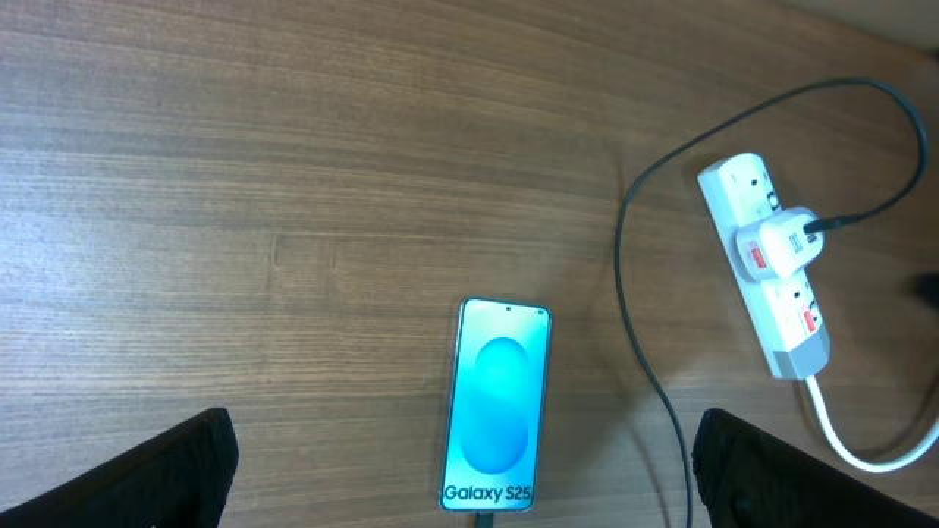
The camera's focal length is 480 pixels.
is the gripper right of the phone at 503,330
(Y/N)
N
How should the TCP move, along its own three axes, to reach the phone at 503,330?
2.4 cm to the right / 12.1 cm down / 21.7 cm forward
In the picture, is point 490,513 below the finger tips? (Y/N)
Y
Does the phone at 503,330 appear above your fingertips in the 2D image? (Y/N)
Y
